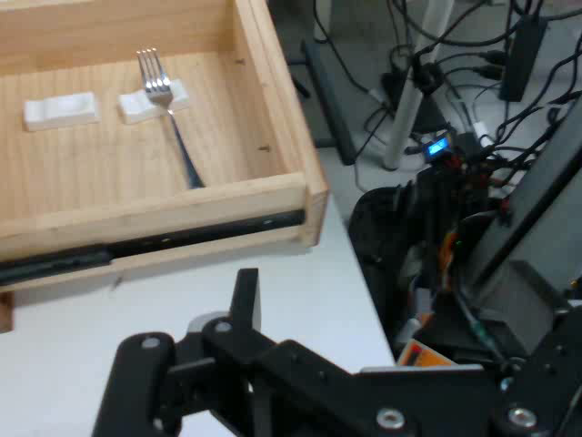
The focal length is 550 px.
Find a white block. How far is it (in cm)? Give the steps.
Pixel: (71, 109)
Opposite edges: (24, 116), (97, 106)
Apparent size = √((97 - 24)² + (116 - 106)²) = 74 px
Real size ≈ 7.6 cm
Distance = focal length × real size / apparent size = 550 × 7.6 / 74 = 56.5 cm
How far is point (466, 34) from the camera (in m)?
2.009
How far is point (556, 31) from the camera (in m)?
2.032
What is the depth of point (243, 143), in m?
0.610
